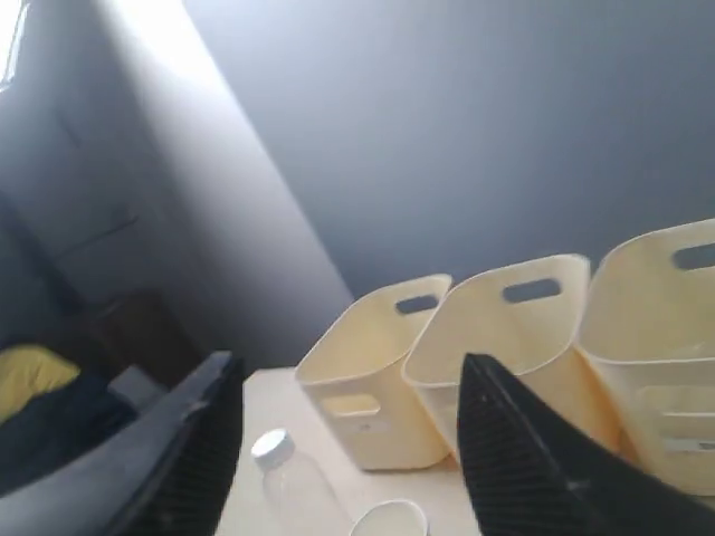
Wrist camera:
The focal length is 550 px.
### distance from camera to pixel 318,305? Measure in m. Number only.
1.515

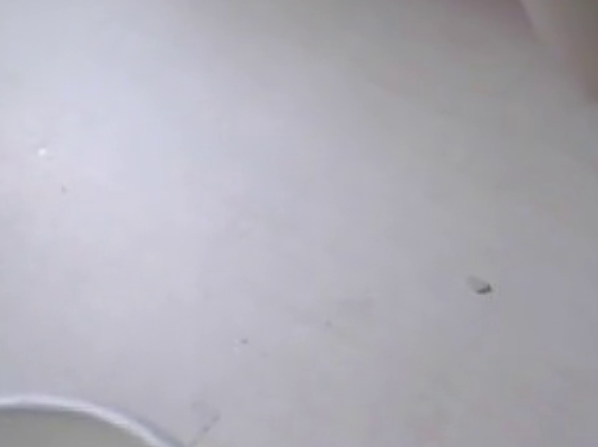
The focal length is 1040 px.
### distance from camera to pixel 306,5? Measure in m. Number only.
0.254

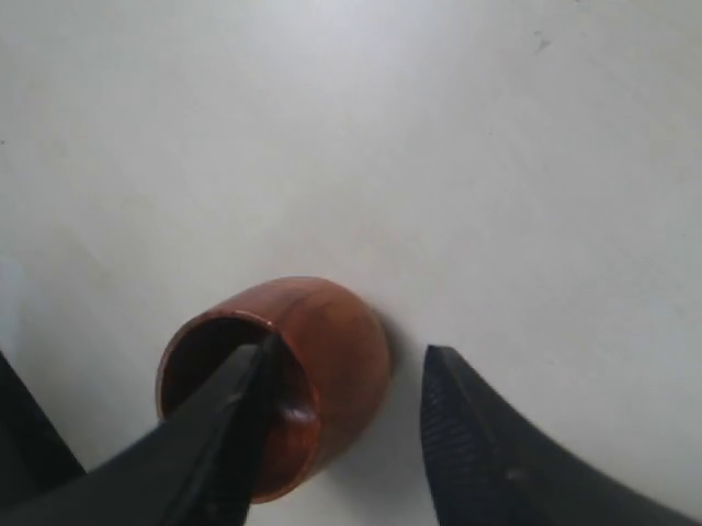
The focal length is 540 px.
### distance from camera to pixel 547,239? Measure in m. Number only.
0.217

